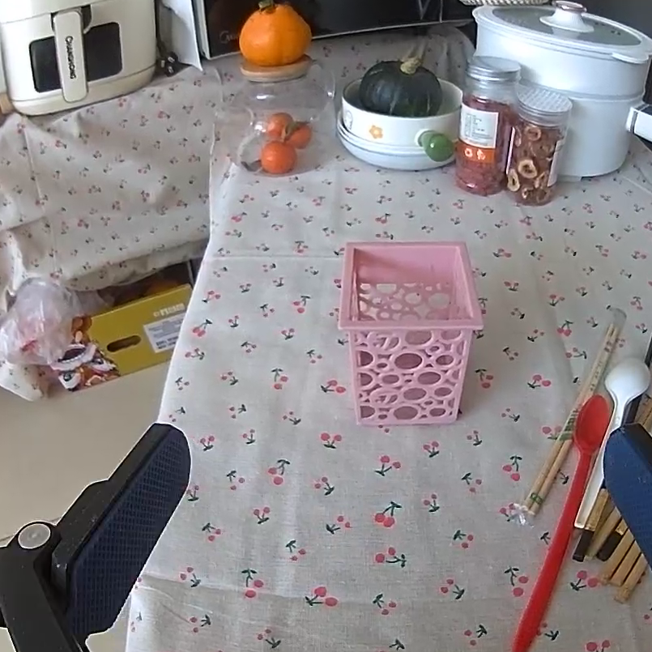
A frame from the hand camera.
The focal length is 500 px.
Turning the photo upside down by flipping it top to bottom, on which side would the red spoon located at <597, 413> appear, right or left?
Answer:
right
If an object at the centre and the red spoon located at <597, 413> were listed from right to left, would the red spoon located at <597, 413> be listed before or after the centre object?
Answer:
before
